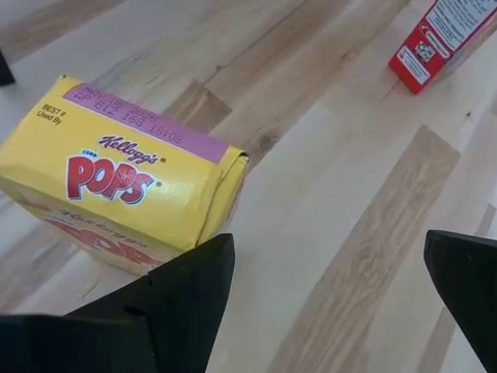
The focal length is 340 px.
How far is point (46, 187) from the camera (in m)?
0.098
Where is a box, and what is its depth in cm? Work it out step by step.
Position in the image: (125, 179)
Endpoints: (10, 136), (221, 226)
Span in the image = sqrt((221 - 10)^2 + (226 - 136)^2) = 229 px
Actual span ≈ 6.7 cm
Distance from the camera = focal length * actual span / span in the image = 340 * 6.7 / 229 = 9.9 cm
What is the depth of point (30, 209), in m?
0.120
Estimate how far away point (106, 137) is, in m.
0.105
